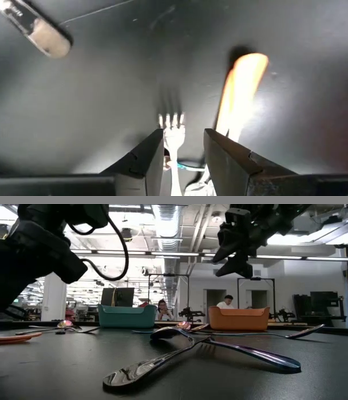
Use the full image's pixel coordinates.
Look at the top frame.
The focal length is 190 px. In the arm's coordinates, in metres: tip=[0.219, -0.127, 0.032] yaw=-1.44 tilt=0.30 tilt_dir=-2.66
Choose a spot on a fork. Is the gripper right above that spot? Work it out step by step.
Fork: at (173, 127)
Where the gripper would land: (174, 97)
Error right in the picture: about -0.001 m
Error up in the picture: about -0.030 m
Picture right, in the arm's axes = (cos(yaw), sin(yaw)) = (cos(-1.44), sin(-1.44)) = (0.130, -0.991)
Picture up, in the arm's axes = (-sin(yaw), cos(yaw)) = (0.991, 0.130)
Move = error right * picture right + error up * picture up = -0.001 * (0.130, -0.991) + (-0.030) * (0.991, 0.130) = (-0.030, -0.003) m
Target = tip + move = (0.219, -0.127) + (-0.030, -0.003) = (0.189, -0.130) m
Distance to move = sqrt((-0.030)^2 + (-0.003)^2) = 0.030 m
Lined up (within 0.02 m)? 0.030 >= 0.02, so no
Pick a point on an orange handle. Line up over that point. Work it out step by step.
Orange handle: at (243, 86)
Where the gripper would land: (174, 97)
Error right in the picture: about 0.046 m
Error up in the picture: about 0.014 m
Picture right, in the arm's axes = (cos(yaw), sin(yaw)) = (cos(-1.44), sin(-1.44)) = (0.130, -0.991)
Picture up, in the arm's axes = (-sin(yaw), cos(yaw)) = (0.991, 0.130)
Move = error right * picture right + error up * picture up = 0.046 * (0.130, -0.991) + 0.014 * (0.991, 0.130) = (0.020, -0.044) m
Target = tip + move = (0.219, -0.127) + (0.020, -0.044) = (0.239, -0.171) m
Distance to move = sqrt(0.020^2 + (-0.044)^2) = 0.048 m
Lined up before moving (within 0.02 m)? 0.048 >= 0.02, so no
